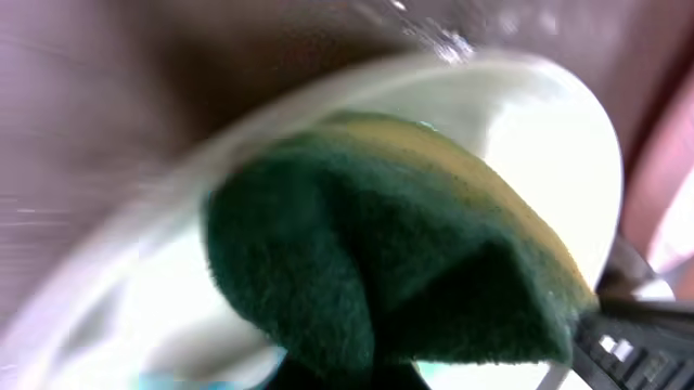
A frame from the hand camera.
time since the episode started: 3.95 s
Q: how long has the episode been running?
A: it's been running for 3.95 s.
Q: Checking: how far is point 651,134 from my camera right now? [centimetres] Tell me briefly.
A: Point 651,134 has a depth from the camera of 15.8cm.
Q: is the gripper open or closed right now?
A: it looks partly closed, with the sponge squeezed in it, though most of the gripper is hidden.
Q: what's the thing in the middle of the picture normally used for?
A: scrubbing and washing dishes
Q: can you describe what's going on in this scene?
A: a bent green and yellow sponge is right in front of the camera, over a white, rounded dish-like object on a brownish surface. part of a dark, ridged gripper shows at the lower right, and there's something pinkish at the right edge. the picture is quite blurry.
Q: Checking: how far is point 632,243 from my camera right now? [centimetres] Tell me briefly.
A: Point 632,243 has a depth from the camera of 20.0cm.
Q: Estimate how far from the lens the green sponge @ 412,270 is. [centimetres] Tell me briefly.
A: The scene depth at the green sponge @ 412,270 is 7.4cm.
